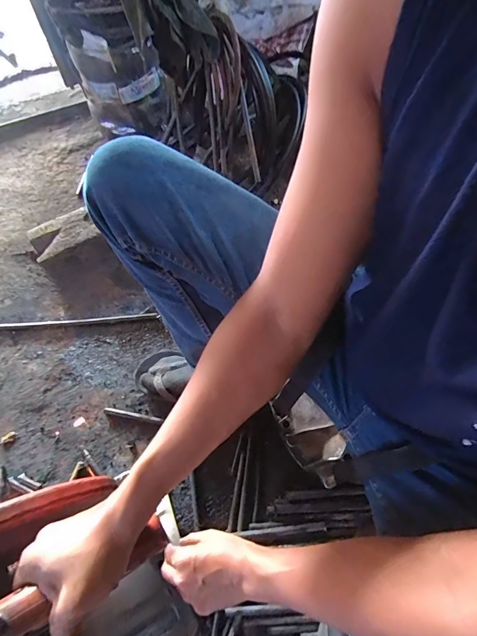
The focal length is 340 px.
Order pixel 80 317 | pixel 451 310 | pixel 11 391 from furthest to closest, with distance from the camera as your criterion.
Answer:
pixel 80 317, pixel 11 391, pixel 451 310

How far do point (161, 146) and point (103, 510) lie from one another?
364 millimetres

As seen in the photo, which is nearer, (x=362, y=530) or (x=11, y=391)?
(x=362, y=530)

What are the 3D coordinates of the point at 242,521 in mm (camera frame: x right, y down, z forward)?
(8, 352, 596)

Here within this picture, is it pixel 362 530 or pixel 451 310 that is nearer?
pixel 451 310

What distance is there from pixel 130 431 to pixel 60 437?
13.6 cm

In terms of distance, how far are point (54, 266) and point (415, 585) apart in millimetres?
876

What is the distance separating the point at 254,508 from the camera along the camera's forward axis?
60.5 cm

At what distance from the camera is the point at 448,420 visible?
0.250 metres

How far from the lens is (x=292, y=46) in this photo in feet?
3.251

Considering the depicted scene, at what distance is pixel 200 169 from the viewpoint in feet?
1.232

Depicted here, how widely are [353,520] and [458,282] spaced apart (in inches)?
21.35

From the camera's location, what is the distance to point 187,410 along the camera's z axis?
12.50 inches

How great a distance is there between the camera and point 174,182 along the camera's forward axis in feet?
1.182

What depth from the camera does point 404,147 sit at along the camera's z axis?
18.7 centimetres

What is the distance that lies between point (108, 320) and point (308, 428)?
50.8 centimetres

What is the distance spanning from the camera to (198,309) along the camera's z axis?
459 mm

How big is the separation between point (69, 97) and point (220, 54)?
35.46 inches

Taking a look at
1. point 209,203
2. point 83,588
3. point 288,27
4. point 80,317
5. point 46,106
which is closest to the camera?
point 83,588

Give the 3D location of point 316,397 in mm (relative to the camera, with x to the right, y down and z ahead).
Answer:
(96, 98, 425)

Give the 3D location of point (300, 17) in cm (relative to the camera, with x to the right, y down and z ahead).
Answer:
(16.7, -80.5, 91.9)

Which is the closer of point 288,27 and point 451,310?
point 451,310

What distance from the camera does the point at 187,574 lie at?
40.2cm
